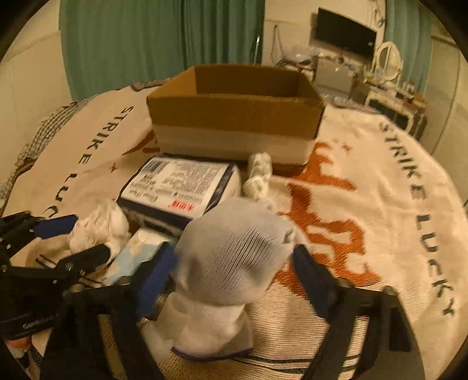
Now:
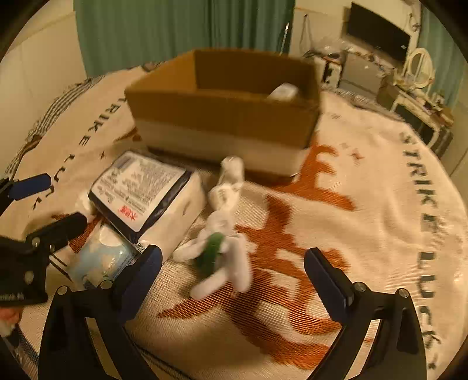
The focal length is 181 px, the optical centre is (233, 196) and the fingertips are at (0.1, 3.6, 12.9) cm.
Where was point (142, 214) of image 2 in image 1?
[200, 203]
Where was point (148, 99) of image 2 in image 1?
[171, 105]
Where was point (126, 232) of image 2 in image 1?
[181, 224]
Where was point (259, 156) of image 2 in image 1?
[277, 150]
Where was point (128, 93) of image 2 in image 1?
[150, 99]
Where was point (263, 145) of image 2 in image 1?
[280, 140]
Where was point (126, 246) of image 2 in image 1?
[172, 240]
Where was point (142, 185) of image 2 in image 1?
[189, 181]
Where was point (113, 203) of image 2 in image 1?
[159, 201]
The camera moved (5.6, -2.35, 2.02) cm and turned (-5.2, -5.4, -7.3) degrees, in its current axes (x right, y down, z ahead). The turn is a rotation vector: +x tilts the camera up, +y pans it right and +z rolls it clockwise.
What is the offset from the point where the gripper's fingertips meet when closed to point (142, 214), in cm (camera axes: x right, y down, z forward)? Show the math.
Same point in image 1: (200, 203)
Lens distortion: too large to triangulate
Depth by eye ≈ 12.5 cm
Right of the camera ≈ -7.0 cm
Down from the camera ≈ 1.4 cm
Offset = (right, down, depth) − fingertips = (-7.0, 1.4, 12.5) − (0.1, 3.6, 12.9) = (-7.1, -2.2, -0.4) cm
Between the fingers? no
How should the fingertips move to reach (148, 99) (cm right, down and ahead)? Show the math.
Same point in image 1: (171, 105)
Lens distortion: too large to triangulate
Depth by eye ≈ 15.4 cm
Right of the camera ≈ -8.9 cm
Down from the camera ≈ -10.1 cm
Offset = (right, down, depth) − fingertips = (-8.9, -10.1, 15.4) − (0.1, 3.6, 12.9) = (-9.0, -13.7, 2.5) cm
Between the fingers? no
